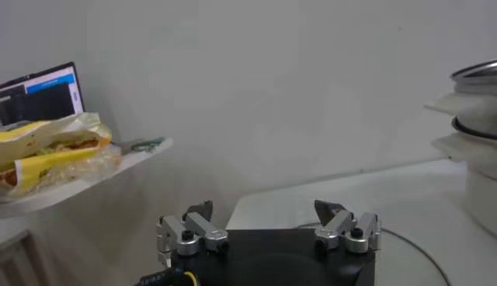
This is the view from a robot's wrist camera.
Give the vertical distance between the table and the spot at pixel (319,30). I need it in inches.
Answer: ~14.4 in
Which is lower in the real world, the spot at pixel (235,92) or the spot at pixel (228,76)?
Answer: the spot at pixel (235,92)
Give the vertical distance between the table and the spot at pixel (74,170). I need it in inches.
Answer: ~8.8 in
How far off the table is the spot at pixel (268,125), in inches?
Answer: ~6.6 in
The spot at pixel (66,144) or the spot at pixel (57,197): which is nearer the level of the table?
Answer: the spot at pixel (57,197)
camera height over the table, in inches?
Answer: ~10.5 in
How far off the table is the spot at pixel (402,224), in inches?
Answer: ~0.0 in
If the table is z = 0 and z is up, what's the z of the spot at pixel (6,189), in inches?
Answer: ~8.9 in
